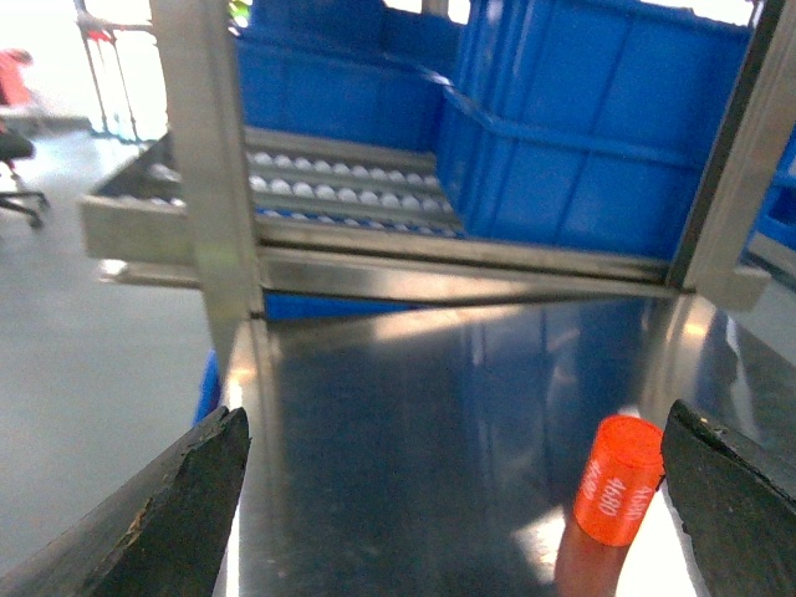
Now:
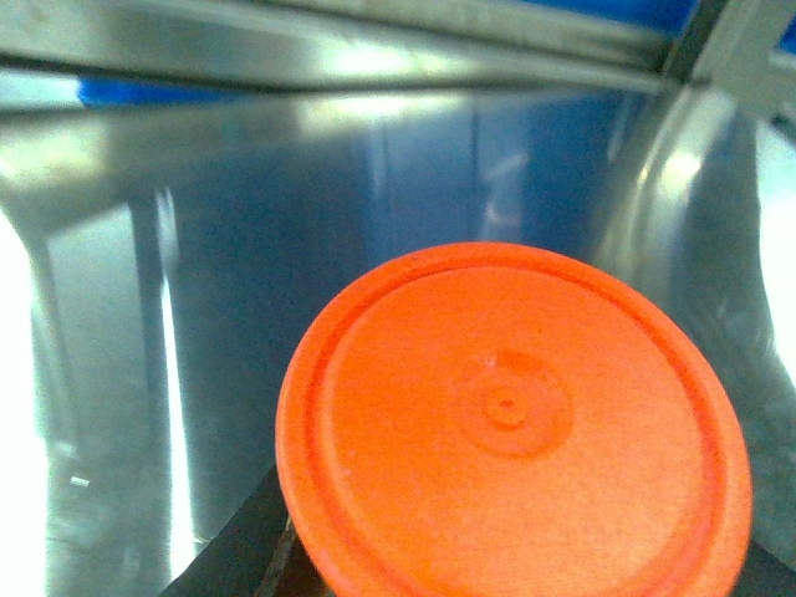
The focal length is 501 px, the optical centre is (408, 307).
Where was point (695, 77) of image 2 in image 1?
[686, 288]
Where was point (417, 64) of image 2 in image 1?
[513, 288]
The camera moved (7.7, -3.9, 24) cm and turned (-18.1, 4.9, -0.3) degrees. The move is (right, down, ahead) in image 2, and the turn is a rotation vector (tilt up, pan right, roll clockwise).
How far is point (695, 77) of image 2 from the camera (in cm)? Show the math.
Match in image 1: (686, 288)
Lens distortion: small
With the camera's turn undone = (686, 288) rotated by (18.1, -4.9, 0.3) degrees = (648, 128)
Parallax in y = 128 - 77 = 51 px
Pixels from centre = 128 - 307 = -179 px
Depth = (focal length · move down - pixels from centre · move ahead) / parallax = (501 · (-3.9) - (-179) · 24) / 51 = (-1953.9 - (-4296)) / 51 = 2342.1 / 51 = 45.9 cm
